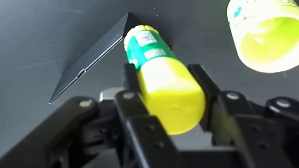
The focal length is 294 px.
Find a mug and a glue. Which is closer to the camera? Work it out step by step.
Mug: pixel (262, 11), depth ≈ 35.0 cm
Glue: pixel (164, 78), depth ≈ 14.4 cm
Depths: 14.4 < 35.0
Closer: glue
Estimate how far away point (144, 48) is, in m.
0.177
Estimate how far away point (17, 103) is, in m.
0.665
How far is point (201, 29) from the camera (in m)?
0.470
